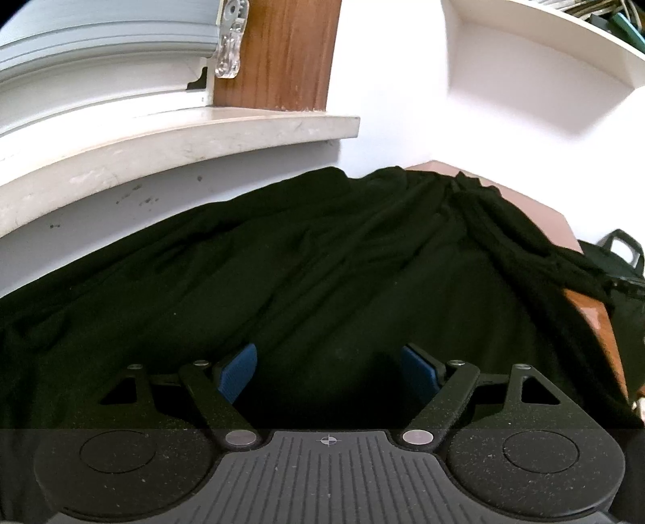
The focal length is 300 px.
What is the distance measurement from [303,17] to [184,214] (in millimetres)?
214

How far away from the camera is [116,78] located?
0.183 m

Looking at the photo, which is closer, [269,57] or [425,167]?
[269,57]

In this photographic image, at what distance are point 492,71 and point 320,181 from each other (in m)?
0.655

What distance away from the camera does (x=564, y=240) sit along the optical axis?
0.465m

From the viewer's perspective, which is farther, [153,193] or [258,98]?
[258,98]

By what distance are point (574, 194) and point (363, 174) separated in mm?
620

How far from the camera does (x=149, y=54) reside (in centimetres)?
18.2

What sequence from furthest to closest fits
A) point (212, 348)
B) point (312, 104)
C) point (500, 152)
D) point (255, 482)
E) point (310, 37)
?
point (500, 152) > point (312, 104) > point (310, 37) > point (212, 348) > point (255, 482)

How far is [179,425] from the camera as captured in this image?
0.061 meters

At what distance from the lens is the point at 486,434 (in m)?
0.055

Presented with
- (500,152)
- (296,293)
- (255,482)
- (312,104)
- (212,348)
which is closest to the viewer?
(255,482)

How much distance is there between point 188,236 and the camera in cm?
21.8

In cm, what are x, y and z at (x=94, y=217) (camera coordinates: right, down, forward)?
(-16.2, -4.0, 16.2)

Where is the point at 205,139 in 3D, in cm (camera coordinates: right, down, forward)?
(-8.1, -8.9, 17.5)

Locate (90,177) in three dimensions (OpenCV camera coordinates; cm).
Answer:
(-12.7, -5.2, 11.9)

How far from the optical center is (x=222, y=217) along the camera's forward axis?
0.241 metres

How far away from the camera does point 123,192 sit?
0.576 feet

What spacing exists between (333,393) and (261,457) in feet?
0.299

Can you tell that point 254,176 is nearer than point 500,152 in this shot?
Yes

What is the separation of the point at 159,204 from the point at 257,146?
90mm

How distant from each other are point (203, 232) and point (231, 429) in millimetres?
194

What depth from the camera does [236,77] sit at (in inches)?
10.19
